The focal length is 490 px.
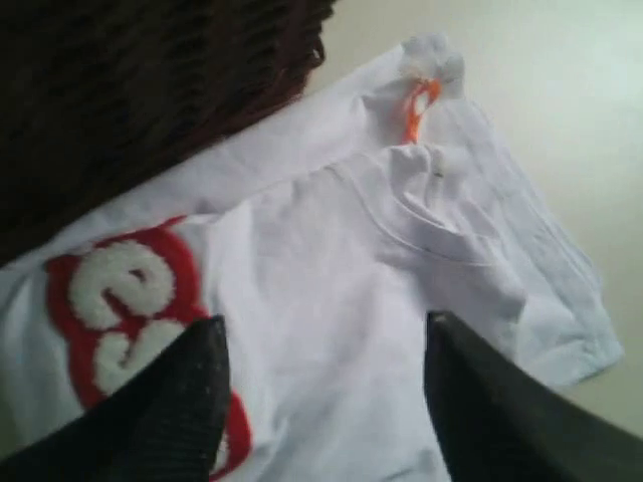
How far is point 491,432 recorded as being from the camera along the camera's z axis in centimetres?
7.9

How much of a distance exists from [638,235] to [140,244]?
338 mm

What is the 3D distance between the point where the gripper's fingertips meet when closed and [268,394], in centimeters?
13.7

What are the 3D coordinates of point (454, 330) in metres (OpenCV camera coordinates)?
(0.028, 0.023, 0.104)

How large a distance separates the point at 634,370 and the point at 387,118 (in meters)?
0.234

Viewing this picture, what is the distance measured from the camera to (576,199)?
35.4 cm

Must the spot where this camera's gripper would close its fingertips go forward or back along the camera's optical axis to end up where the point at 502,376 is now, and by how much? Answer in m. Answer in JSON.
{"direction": "back", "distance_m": 0.034}

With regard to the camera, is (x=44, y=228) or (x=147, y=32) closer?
(x=147, y=32)

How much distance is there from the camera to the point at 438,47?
326 mm

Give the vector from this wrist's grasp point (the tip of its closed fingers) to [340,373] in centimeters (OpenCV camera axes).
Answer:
(0.9, 5.1, 14.8)

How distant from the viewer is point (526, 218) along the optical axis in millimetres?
339

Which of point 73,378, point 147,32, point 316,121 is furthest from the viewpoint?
point 316,121

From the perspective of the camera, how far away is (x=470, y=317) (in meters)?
0.300

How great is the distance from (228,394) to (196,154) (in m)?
0.195

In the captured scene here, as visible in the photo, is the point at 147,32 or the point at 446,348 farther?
the point at 147,32

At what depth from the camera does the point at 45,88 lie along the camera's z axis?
0.505 feet

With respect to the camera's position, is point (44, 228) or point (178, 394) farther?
point (44, 228)

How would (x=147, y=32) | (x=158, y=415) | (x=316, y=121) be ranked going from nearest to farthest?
1. (x=158, y=415)
2. (x=147, y=32)
3. (x=316, y=121)

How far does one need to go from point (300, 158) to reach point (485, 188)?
0.130 meters

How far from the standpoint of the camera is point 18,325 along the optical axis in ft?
0.747

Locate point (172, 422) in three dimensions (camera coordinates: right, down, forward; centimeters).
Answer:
(-2.4, 3.3, 8.0)

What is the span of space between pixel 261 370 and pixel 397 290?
97mm

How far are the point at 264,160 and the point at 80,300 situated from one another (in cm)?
12.8

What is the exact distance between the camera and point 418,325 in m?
0.291

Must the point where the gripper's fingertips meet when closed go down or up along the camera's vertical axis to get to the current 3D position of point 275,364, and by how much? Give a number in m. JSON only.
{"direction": "down", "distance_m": 0.042}

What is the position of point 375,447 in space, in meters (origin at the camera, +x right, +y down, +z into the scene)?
(0.028, 0.115, 0.251)

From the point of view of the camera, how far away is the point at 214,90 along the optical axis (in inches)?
9.24
